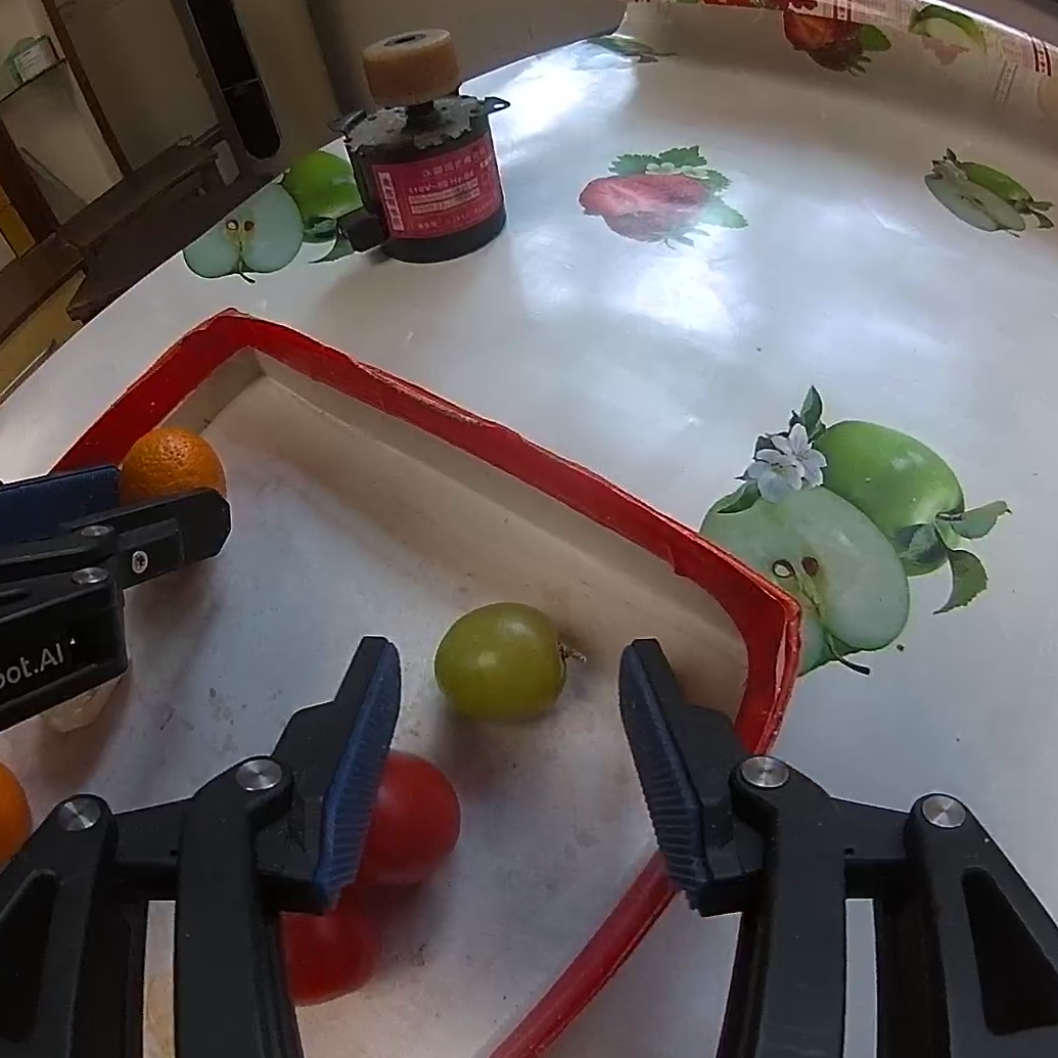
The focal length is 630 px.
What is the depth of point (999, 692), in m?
0.118
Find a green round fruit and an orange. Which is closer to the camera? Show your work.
Green round fruit: at (502, 660), depth ≈ 12.6 cm
Orange: at (173, 464), depth ≈ 15.5 cm
Comparison: 12.6 < 15.5
Answer: green round fruit
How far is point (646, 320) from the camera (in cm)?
20.7
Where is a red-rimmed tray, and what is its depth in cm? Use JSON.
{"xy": [490, 428], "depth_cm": 14.8}
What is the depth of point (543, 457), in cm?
14.2
